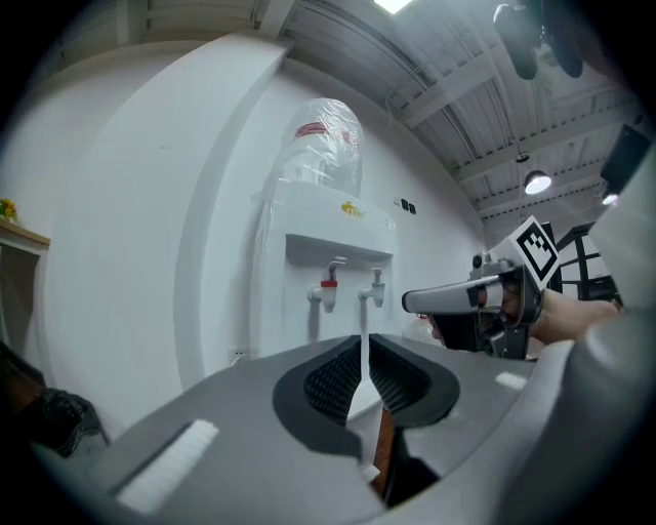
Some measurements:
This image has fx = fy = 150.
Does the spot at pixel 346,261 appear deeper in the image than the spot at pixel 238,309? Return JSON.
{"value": false}
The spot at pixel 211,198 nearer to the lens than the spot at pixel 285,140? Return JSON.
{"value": false}
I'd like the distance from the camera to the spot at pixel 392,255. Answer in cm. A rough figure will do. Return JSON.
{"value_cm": 35}
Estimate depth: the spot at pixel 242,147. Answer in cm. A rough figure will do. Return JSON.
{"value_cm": 62}
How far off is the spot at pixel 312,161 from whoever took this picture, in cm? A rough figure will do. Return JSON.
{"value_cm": 33}
